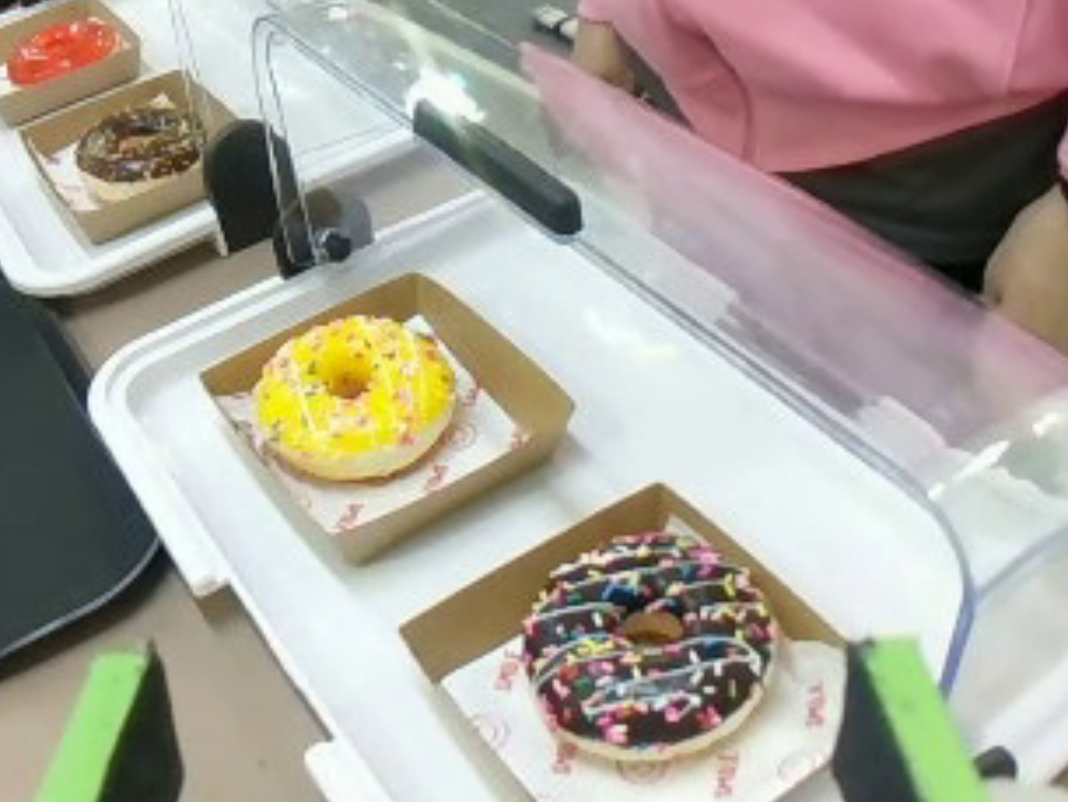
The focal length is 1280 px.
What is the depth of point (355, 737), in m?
0.474
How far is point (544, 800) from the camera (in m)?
0.409
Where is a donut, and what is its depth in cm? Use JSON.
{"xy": [646, 632], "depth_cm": 44.7}
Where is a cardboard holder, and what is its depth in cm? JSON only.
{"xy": [505, 376], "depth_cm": 59.1}
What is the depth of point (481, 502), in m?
0.552
